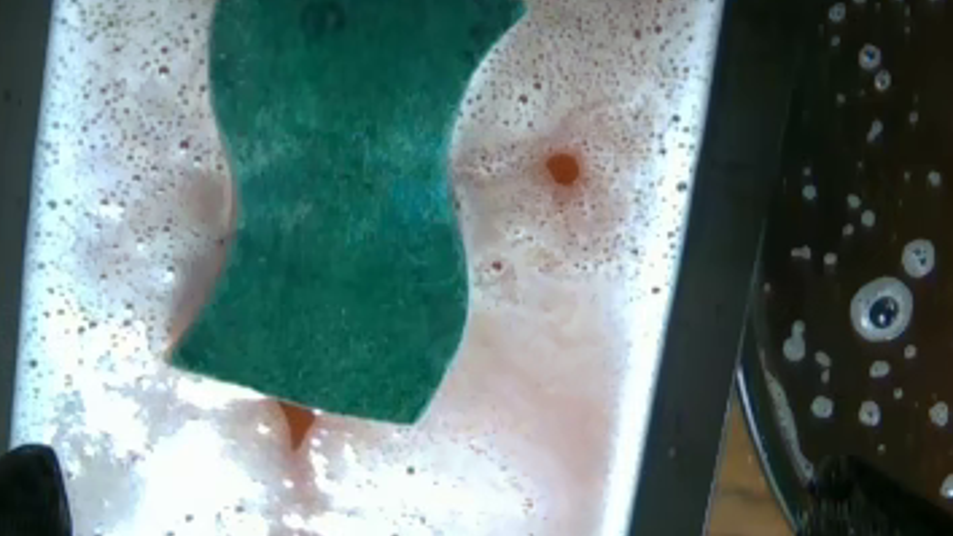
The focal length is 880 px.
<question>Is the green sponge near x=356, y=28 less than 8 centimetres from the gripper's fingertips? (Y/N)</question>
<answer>N</answer>
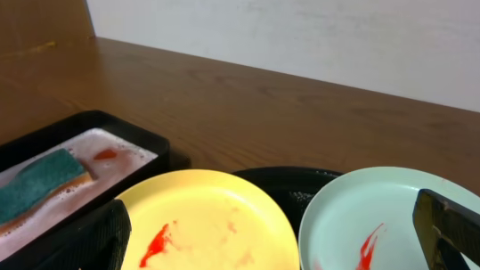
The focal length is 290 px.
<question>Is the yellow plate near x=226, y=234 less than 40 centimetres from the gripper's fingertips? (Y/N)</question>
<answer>Y</answer>
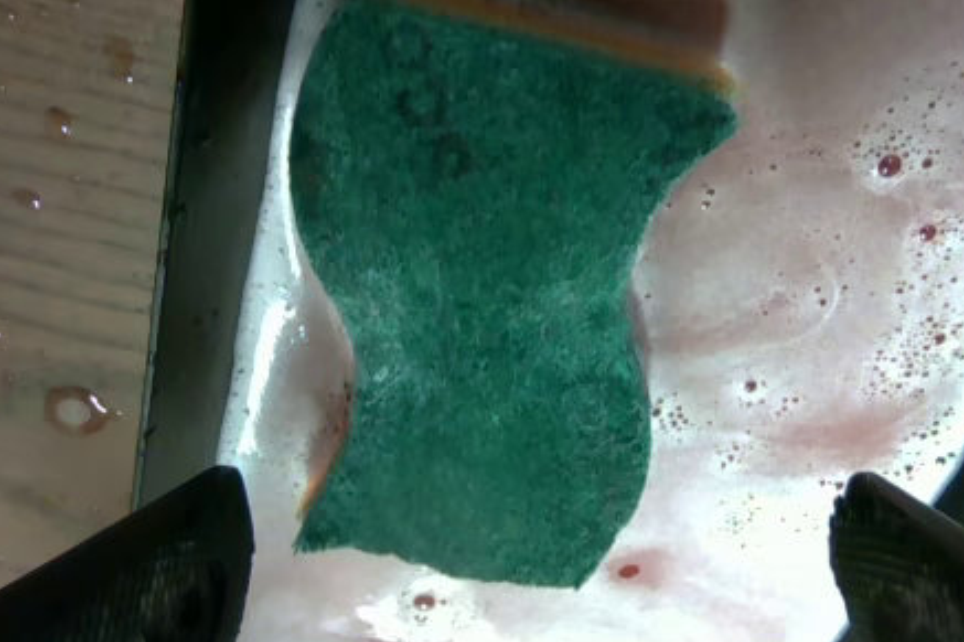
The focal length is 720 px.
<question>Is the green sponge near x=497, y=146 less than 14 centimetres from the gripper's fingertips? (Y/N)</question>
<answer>Y</answer>
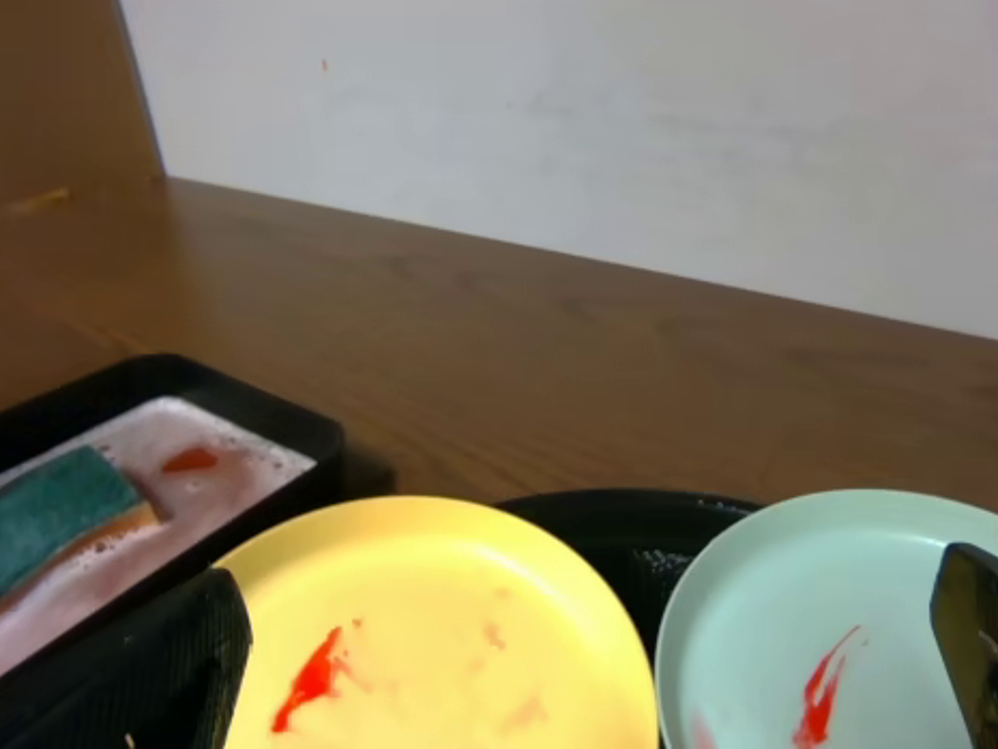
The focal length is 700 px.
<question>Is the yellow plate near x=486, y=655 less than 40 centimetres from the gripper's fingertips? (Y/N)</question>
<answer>Y</answer>
